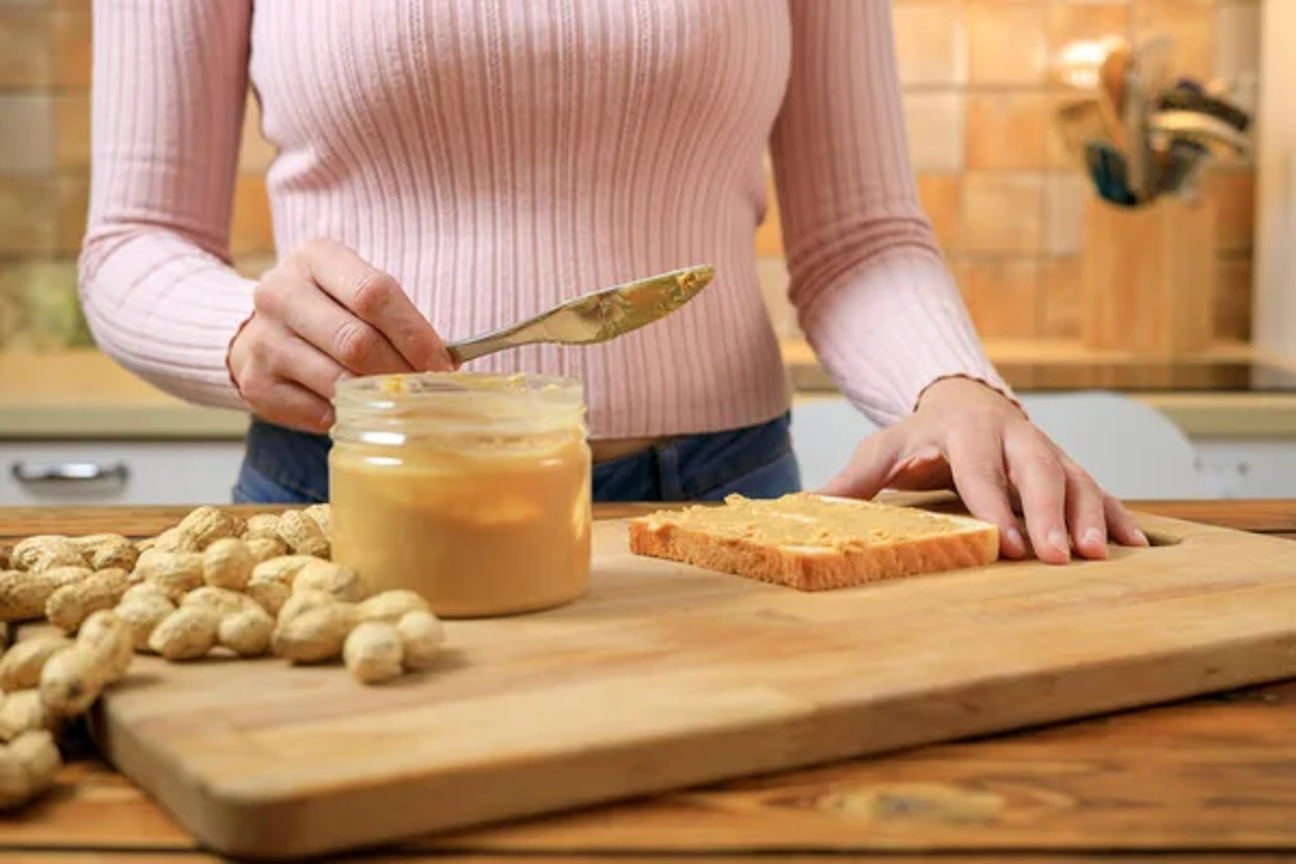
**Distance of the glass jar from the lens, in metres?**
0.877

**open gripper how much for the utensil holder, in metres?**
0.099

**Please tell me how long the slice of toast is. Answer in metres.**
0.137

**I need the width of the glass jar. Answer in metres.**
0.082

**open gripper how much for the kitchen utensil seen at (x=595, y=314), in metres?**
0.018

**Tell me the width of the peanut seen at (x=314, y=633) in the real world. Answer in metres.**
0.017

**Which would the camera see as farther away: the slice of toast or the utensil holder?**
utensil holder

